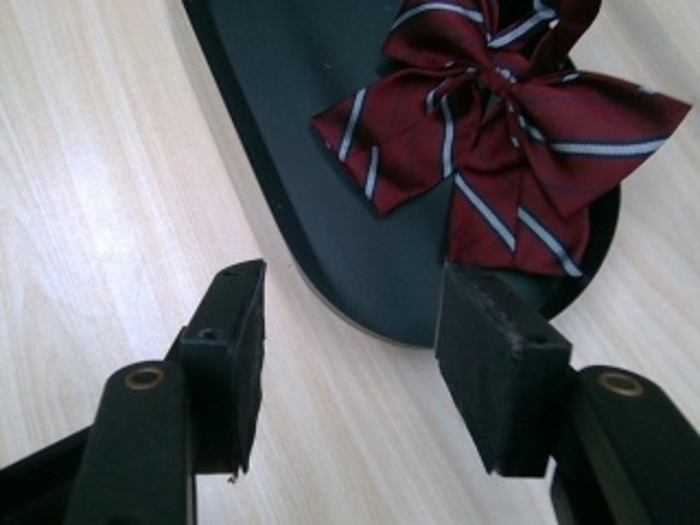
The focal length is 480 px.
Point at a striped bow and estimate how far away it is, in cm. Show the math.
Position in the image: (497, 121)
Endpoints: (388, 40), (613, 188)
Size in pixels = sqrt((613 - 388)^2 + (188 - 40)^2) = 269 px
Real size: about 12.5 cm
Depth = focal length * real size / size in pixels = 480 * 12.5 / 269 = 22.3 cm
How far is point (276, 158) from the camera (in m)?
0.25
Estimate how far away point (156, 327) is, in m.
0.23
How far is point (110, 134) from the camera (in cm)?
25.3
